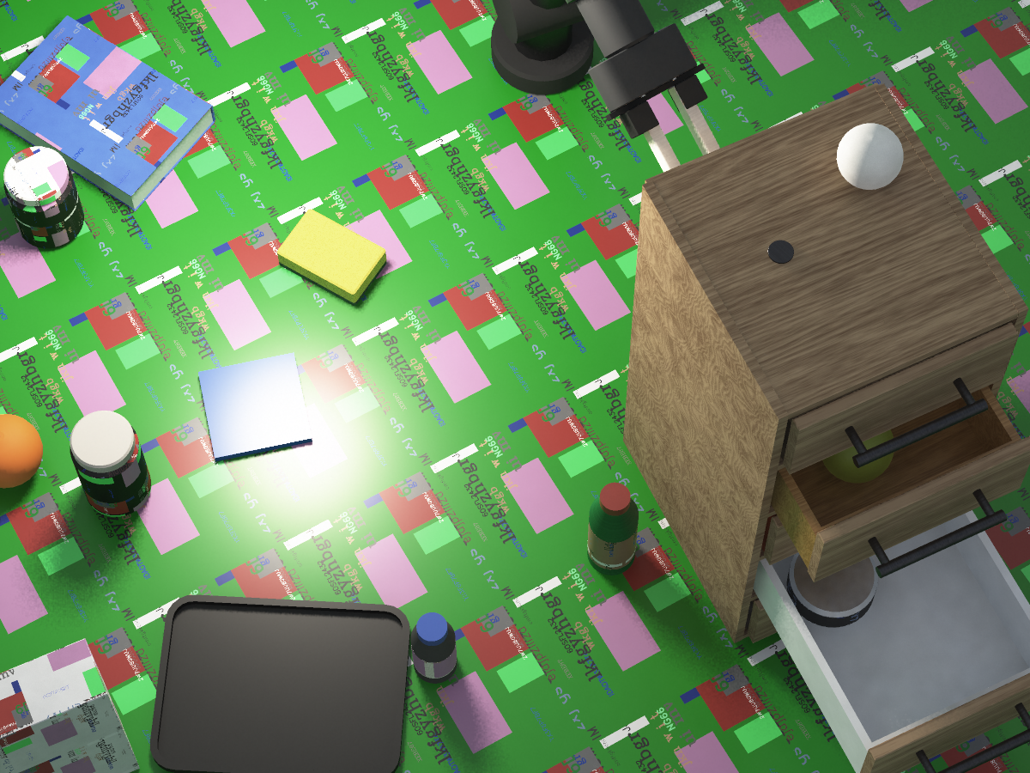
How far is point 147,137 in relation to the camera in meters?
2.827

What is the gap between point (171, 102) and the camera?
9.339 ft

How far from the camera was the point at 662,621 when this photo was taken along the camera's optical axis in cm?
260.8

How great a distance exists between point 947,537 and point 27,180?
106.5 cm

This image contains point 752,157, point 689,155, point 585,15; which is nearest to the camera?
point 752,157

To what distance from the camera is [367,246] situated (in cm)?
276.9

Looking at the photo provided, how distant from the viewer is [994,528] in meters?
2.651

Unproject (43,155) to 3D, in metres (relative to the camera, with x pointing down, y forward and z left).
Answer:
(-0.244, 2.734, 0.499)

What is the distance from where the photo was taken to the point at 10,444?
262.4cm

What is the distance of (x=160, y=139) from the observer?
2.826m

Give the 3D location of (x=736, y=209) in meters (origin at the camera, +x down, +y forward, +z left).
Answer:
(-0.152, 2.221, -0.190)

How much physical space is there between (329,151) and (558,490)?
0.481m

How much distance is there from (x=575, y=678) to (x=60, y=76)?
89.5 centimetres

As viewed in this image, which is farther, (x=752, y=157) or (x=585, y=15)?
(x=585, y=15)

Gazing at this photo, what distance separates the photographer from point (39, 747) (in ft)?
7.829

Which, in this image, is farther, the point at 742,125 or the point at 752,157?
the point at 742,125

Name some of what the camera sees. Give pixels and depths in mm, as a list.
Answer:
- can (833, 593): 2460 mm
- sponge (332, 257): 2764 mm

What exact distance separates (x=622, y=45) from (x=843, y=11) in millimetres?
614
